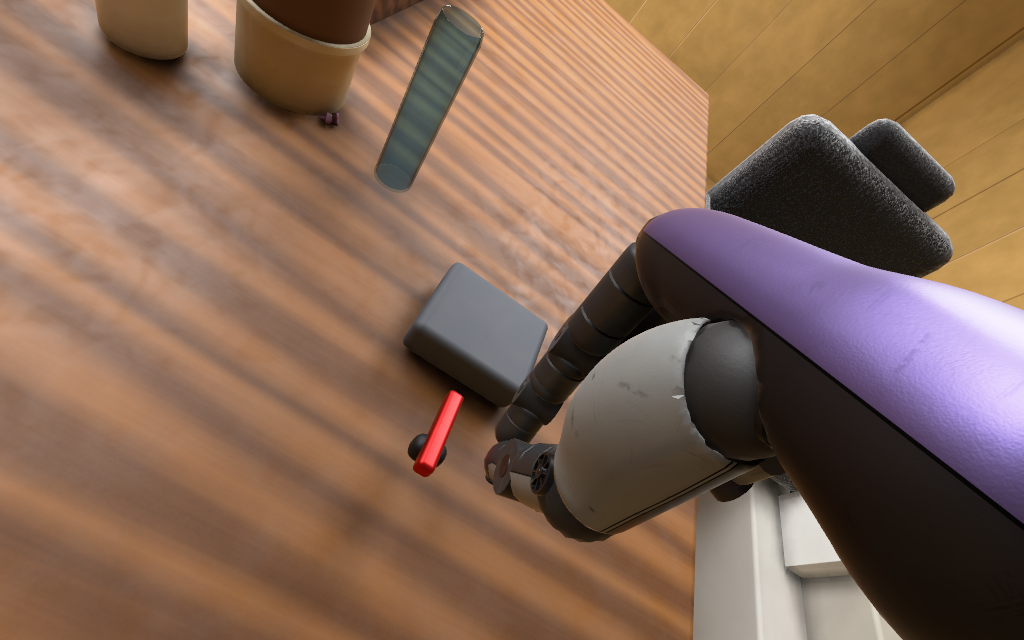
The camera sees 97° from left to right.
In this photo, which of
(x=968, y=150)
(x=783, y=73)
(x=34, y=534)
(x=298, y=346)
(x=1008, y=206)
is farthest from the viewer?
(x=783, y=73)

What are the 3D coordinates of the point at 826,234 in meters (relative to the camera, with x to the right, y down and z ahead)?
(0.806, -0.219, 1.163)

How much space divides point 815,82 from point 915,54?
456 mm

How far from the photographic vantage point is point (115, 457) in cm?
28.1

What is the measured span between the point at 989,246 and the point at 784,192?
1.439m

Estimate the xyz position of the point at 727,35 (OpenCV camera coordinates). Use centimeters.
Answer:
(126.5, -167.1, 266.5)

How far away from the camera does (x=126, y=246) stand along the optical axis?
0.343 meters

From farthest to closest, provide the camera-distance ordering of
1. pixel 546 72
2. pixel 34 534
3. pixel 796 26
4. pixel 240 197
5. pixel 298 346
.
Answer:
1. pixel 796 26
2. pixel 546 72
3. pixel 240 197
4. pixel 298 346
5. pixel 34 534

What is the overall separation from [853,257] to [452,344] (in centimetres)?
123.8

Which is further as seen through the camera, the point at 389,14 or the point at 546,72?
the point at 546,72

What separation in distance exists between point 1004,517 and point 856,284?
0.171ft

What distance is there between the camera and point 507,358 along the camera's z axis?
42.4cm

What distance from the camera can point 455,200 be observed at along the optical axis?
0.563 m

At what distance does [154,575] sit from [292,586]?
0.076 m

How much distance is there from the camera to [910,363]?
0.266 ft

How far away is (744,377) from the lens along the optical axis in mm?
113

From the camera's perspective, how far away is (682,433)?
4.84 inches

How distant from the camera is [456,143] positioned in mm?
623

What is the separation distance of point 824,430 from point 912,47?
3504 millimetres

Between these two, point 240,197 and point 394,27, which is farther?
point 394,27

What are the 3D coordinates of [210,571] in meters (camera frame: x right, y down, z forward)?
(-0.184, 0.154, 0.278)

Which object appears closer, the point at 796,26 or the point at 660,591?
the point at 660,591

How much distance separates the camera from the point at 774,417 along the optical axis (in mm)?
102
